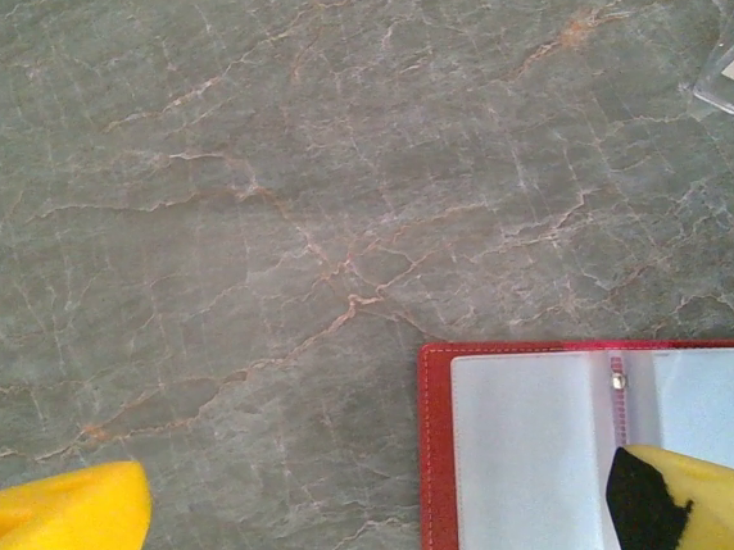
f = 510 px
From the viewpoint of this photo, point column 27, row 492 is 7.6 cm away.
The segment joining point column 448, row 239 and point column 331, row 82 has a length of 8.7 cm.
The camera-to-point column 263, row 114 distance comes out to 22.5 cm.
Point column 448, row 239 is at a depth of 21.3 cm.
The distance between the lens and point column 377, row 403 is 20.7 cm.
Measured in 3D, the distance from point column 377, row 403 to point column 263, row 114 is 13.5 cm.
